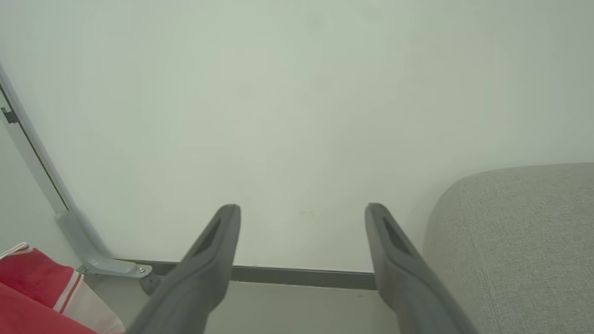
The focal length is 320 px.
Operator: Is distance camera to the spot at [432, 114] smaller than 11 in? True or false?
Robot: False.
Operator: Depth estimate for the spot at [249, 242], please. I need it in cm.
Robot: 71.7 cm.
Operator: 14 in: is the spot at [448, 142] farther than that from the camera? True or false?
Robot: True.
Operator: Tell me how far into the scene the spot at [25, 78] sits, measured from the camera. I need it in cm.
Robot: 70.5 cm.
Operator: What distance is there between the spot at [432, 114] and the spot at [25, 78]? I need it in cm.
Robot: 81.5 cm.
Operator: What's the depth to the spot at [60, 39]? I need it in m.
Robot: 0.637 m.
